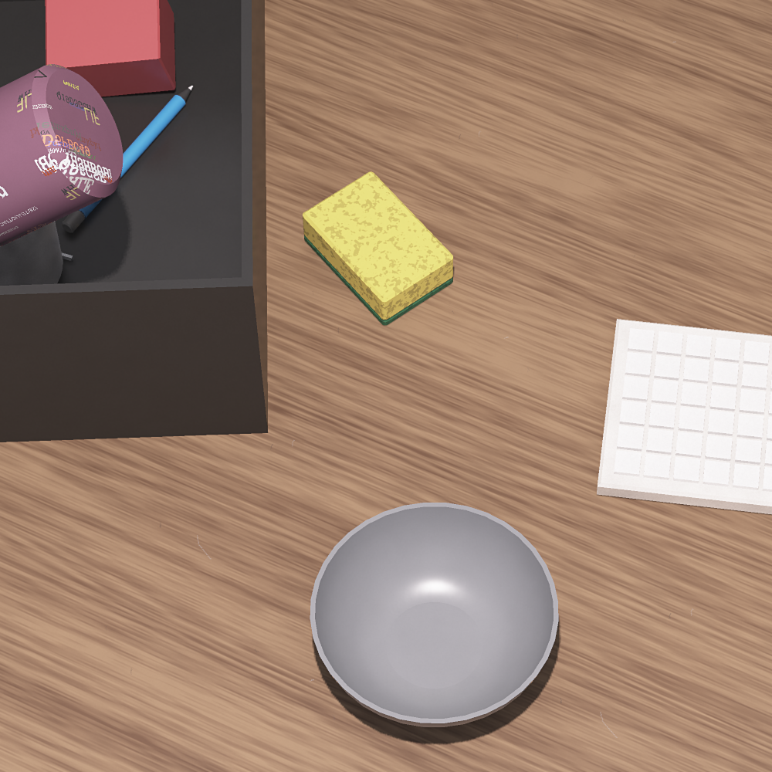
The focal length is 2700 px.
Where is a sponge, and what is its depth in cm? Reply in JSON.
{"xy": [377, 248], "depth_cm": 180.5}
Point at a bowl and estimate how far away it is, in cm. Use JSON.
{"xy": [434, 614], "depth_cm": 168.8}
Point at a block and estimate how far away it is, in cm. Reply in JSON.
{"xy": [113, 43], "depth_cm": 186.0}
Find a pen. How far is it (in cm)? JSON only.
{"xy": [135, 150], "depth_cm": 187.6}
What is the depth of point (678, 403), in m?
1.76
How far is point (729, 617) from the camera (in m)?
1.69
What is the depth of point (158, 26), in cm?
186.0
